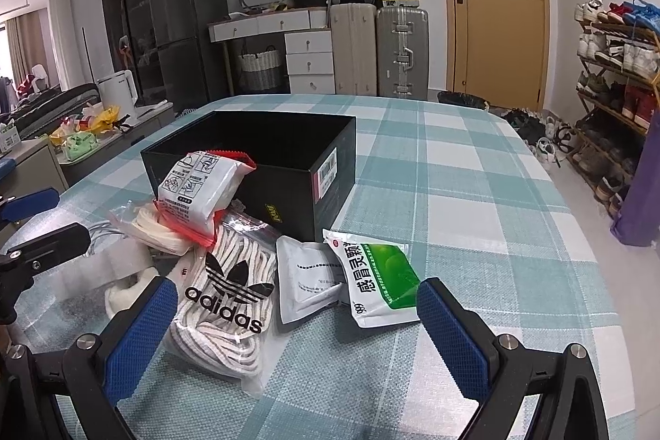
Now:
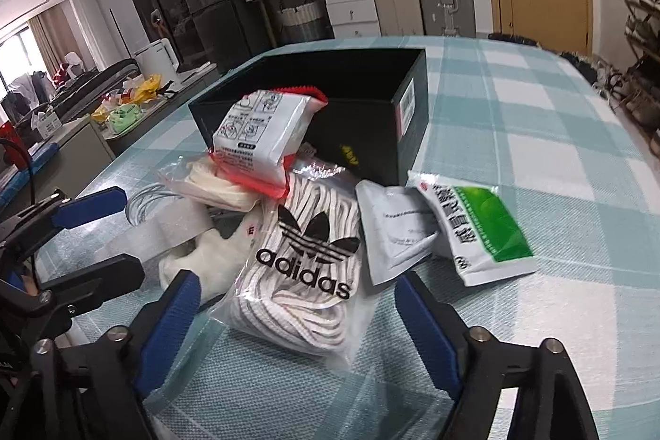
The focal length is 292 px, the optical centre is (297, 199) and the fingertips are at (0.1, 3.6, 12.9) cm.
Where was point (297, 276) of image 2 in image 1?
[217, 312]
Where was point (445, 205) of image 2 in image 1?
[352, 260]
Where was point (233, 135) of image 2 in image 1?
[175, 189]
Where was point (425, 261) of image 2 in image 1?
[333, 307]
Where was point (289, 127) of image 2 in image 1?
[221, 187]
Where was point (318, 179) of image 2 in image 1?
[243, 232]
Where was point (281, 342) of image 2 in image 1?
[202, 364]
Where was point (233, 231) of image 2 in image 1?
[169, 270]
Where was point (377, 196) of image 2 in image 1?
[294, 249]
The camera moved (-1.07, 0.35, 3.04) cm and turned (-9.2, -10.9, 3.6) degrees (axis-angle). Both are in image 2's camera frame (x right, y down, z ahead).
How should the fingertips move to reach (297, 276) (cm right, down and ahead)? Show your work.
In image 1: (217, 312)
Lens distortion: too large to triangulate
Depth by eye ≈ 12.4 cm
Right of the camera = (x - centre x) × depth / focal length = (297 - 297) × 12.4 / 292 = 0.0 cm
Down from the camera = (y - centre y) × depth / focal length = (276 - 199) × 12.4 / 292 = 3.3 cm
From the fingertips = (right, down, depth) - fingertips = (0.0, 3.3, 12.4) - (0.1, 3.6, 12.9) = (-0.1, -0.3, -0.5) cm
Between the fingers? yes
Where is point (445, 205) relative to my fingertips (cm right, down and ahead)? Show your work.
In image 1: (352, 260)
Lens distortion: too large to triangulate
Depth by eye ≈ 14.4 cm
Right of the camera ≈ 8.1 cm
Down from the camera ≈ 0.3 cm
From the fingertips = (right, down, depth) - fingertips = (8.1, 0.3, 14.4) - (0.1, 3.6, 12.9) = (8.0, -3.3, 1.5) cm
Between the fingers? no
